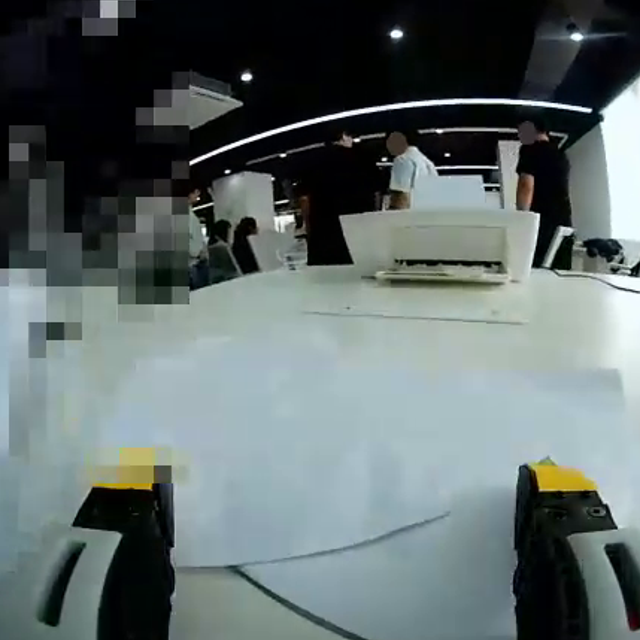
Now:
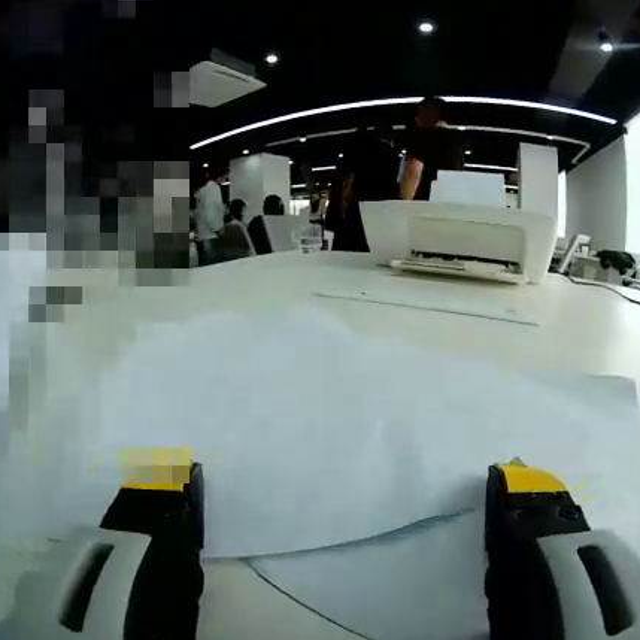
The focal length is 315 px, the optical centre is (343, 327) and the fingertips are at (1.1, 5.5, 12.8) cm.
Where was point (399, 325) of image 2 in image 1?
[383, 337]
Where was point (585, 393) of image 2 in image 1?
[571, 388]
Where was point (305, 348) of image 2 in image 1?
[291, 367]
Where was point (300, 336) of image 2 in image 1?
[287, 355]
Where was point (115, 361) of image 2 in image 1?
[111, 392]
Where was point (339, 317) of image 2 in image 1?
[324, 333]
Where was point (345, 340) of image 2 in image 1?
[331, 356]
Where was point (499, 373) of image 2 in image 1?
[483, 376]
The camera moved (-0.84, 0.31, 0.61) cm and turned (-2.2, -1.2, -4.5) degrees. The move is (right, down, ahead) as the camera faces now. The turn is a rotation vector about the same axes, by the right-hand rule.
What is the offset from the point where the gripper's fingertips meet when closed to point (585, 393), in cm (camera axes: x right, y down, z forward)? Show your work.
In image 1: (571, 388)
Lens distortion: too large to triangulate
Depth by eye ~ 17.0 cm
Right of the camera ~ 17.0 cm
Down from the camera ~ 4.6 cm
From the fingertips = (right, down, depth) - fingertips = (17.0, 4.6, 17.0) - (1.1, 5.5, 12.8) = (15.9, -0.9, 4.2) cm
If I closed now, would that point be between the fingertips? no
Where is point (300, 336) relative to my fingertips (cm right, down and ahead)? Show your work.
In image 1: (287, 355)
Lens distortion: small
Corrected for the turn = (287, 355) rotated by (2.2, 1.2, 4.5) degrees = (292, 339)
Shift in x = 292 - 300 = -8 px, too small to triangulate
Depth by eye ~ 28.1 cm
Right of the camera = (x - centre x) * depth / focal length = (300 - 343) * 28.1 / 315 = -3.8 cm
Down from the camera = (y - centre y) * depth / focal length = (336 - 327) * 28.1 / 315 = 0.8 cm
From the fingertips = (right, down, depth) - fingertips = (-3.8, 0.8, 28.1) - (1.1, 5.5, 12.8) = (-4.9, -4.7, 15.3) cm
If I closed now, would that point be between the fingertips? no
